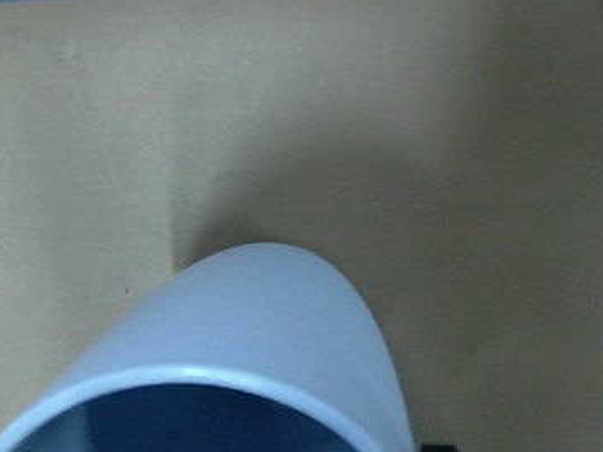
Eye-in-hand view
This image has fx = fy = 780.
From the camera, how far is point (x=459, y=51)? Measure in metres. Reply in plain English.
0.202 m from the camera.
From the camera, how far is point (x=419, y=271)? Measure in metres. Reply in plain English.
0.222 m from the camera.
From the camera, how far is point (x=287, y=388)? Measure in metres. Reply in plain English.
0.129 m from the camera.
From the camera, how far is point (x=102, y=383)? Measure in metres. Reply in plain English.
0.128 m from the camera.
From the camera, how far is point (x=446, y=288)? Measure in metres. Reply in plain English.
0.223 m from the camera.
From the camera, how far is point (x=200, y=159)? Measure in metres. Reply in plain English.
0.216 m from the camera.
